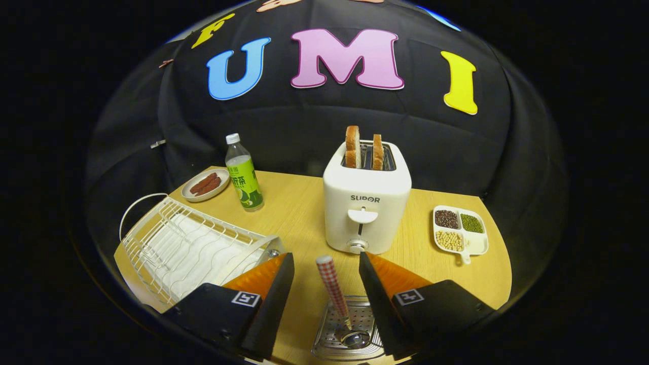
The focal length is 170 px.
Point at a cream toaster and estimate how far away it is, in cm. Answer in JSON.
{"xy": [366, 191], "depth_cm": 18.8}
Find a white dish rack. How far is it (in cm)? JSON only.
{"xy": [221, 252], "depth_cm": 25.6}
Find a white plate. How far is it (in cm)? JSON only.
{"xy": [221, 173], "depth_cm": 53.4}
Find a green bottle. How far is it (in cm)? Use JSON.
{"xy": [237, 156], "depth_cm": 30.0}
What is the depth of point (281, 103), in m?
0.458
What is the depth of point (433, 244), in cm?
27.0
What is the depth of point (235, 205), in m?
0.398
